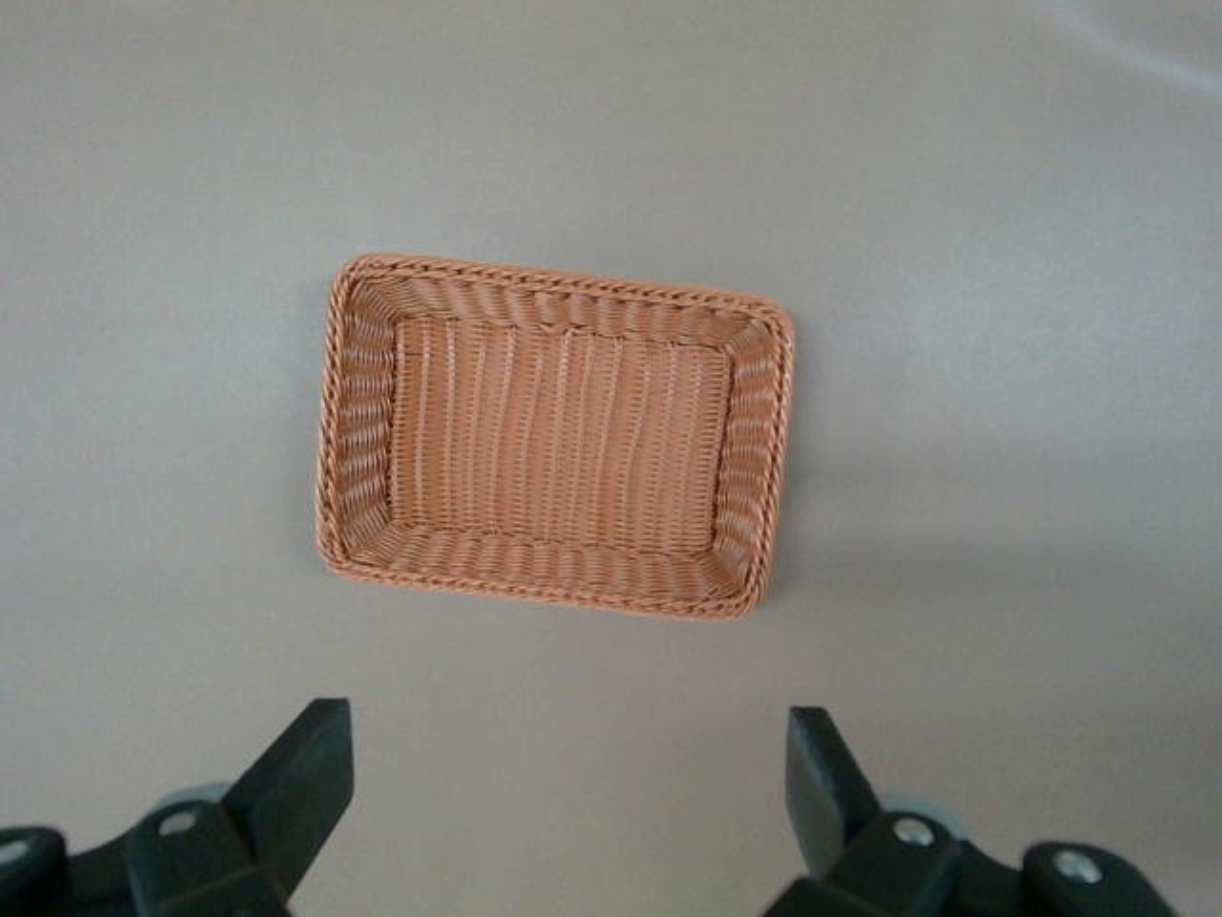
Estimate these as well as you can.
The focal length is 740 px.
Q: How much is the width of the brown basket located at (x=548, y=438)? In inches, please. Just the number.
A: 9.5
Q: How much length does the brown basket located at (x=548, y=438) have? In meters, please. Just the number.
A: 0.343
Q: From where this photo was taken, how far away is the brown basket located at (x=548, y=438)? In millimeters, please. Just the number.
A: 608
